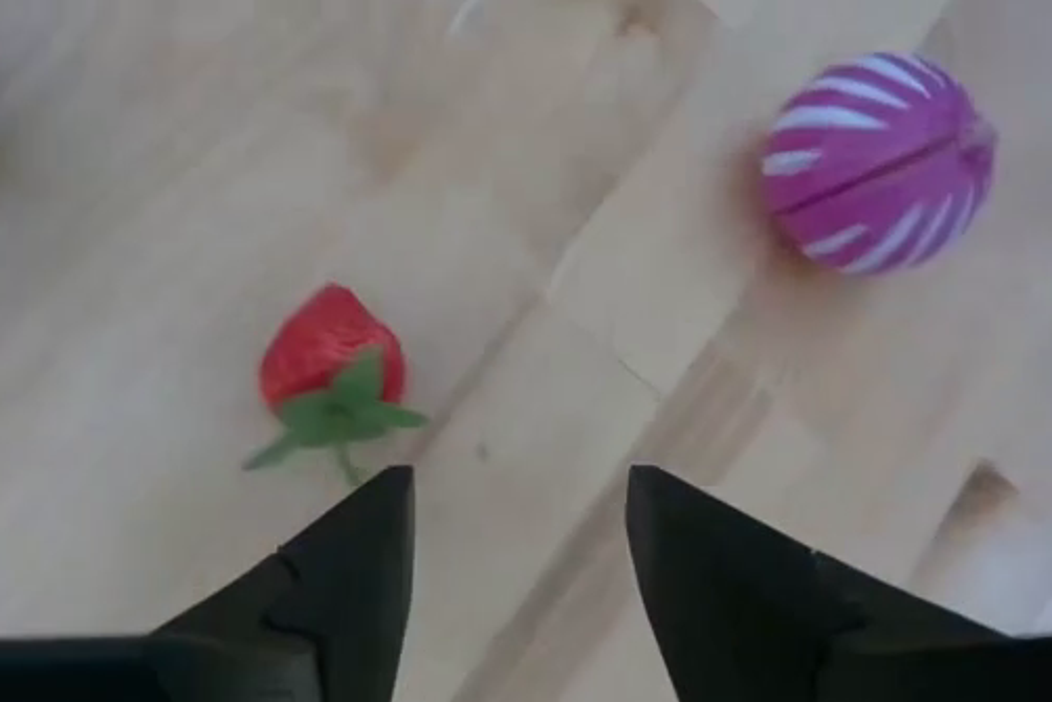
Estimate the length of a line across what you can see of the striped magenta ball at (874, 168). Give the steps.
True size ~ 5.3 cm
Endpoints: (807, 84), (939, 249)
Apparent size = sqrt((939 - 807)**2 + (249 - 84)**2) = 211 px
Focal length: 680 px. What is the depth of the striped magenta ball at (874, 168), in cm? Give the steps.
Distance from the camera = focal length * true size / apparent size = 680 * 5.3 / 211 = 17.1 cm
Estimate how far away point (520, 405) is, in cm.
17.6
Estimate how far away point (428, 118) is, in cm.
17.4
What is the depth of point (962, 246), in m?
0.208
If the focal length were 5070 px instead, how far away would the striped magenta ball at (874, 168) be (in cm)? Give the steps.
Distance from the camera = focal length * true size / apparent size = 5070 * 5.3 / 211 = 127.4 cm
